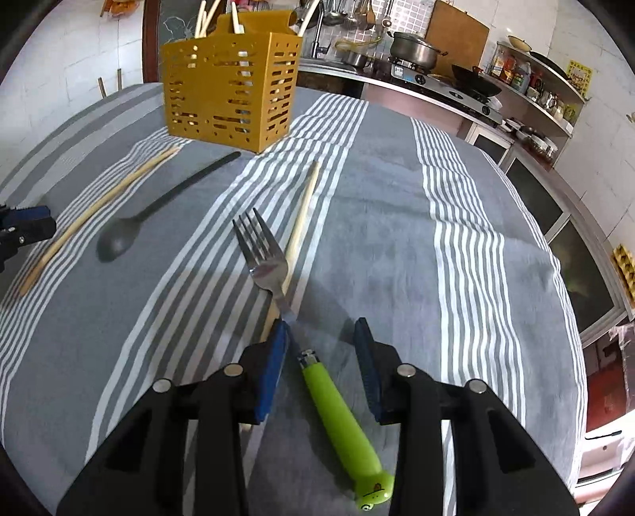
Query: Point (243, 233) closer than point (253, 295)?
Result: nope
Query: Point (194, 445) closer than point (381, 78)?
Result: yep
Query: Point (456, 273) closer than point (385, 309)?
Result: nope
